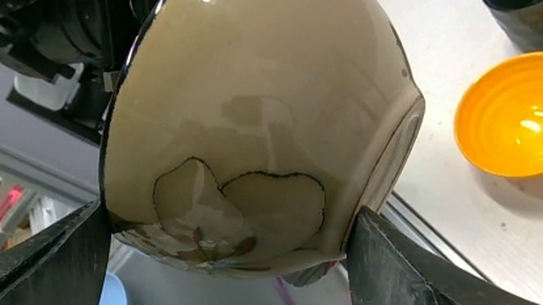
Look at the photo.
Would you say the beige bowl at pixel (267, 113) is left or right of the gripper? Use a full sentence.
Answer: From the hand's current position, the beige bowl at pixel (267, 113) is to the right.
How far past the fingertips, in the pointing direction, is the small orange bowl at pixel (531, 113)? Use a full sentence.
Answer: In the pointing direction, the distance still to close between the jaws and the small orange bowl at pixel (531, 113) is 26.2cm.
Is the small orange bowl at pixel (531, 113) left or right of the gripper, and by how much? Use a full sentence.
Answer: To line the gripper up with the small orange bowl at pixel (531, 113), it needs to move 27.6cm right.
